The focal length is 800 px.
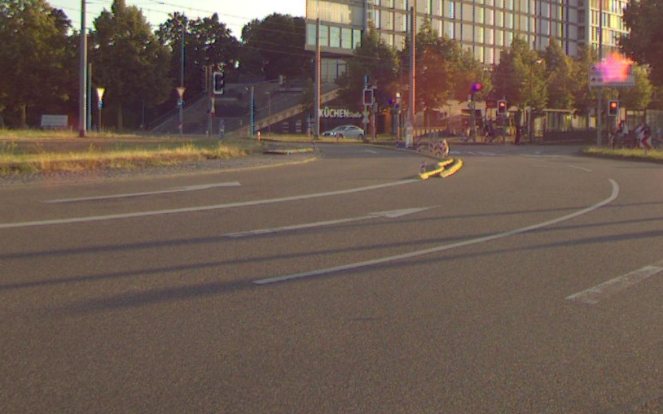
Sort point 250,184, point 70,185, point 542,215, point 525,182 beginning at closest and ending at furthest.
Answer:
point 542,215 < point 70,185 < point 250,184 < point 525,182

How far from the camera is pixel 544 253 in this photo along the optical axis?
29.7ft

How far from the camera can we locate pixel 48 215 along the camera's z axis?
10.6m

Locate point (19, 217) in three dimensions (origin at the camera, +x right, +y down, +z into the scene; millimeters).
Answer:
(-4083, 132, 10381)

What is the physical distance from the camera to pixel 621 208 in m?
13.6

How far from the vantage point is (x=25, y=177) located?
14.5 m

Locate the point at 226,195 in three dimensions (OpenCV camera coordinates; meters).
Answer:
(-1.77, -0.19, 13.36)

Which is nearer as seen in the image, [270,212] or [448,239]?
[448,239]

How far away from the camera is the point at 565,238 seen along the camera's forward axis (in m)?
10.2

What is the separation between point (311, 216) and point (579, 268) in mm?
4099

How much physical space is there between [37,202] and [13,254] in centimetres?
397

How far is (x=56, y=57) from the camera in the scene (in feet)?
229

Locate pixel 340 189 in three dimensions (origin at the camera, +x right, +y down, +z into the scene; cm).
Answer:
(16, -32, 1488)

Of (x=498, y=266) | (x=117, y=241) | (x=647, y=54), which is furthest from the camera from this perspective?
(x=647, y=54)

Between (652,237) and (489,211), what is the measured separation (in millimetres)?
2685

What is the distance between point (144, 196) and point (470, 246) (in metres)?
5.91

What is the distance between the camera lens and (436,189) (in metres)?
15.5

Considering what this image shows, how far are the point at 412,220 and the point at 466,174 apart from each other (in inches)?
341

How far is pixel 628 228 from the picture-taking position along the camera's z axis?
11206mm

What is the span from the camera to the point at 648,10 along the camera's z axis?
49.9 meters

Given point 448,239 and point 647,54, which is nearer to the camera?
point 448,239

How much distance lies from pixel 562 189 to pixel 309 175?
17.6 ft
